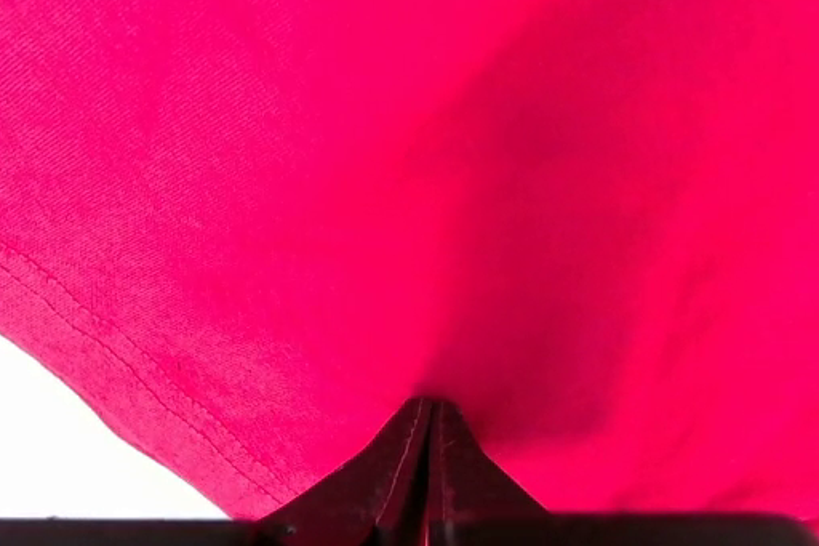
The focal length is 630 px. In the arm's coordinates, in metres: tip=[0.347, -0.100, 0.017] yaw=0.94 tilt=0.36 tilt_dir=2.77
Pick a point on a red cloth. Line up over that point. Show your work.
Red cloth: pixel (627, 202)
Spot straight below the gripper: (432, 412)
Offset right in the image ≈ 0.038 m
Offset up in the image ≈ 0.054 m
Image right, in the arm's axes = (cos(yaw), sin(yaw)) = (cos(0.94), sin(0.94)) = (0.590, 0.808)
Image up, in the arm's axes = (-sin(yaw), cos(yaw)) = (-0.808, 0.590)
Move = offset right × image right + offset up × image up = 0.038 × (0.590, 0.808) + 0.054 × (-0.808, 0.590) = (-0.021, 0.063) m
Target = tip + move = (0.347, -0.100) + (-0.021, 0.063) = (0.326, -0.037) m
Length of the move = √((-0.021)² + 0.063²) = 0.066 m
Already lined up (within 0.02 m)? 0.066 ≥ 0.02, so no
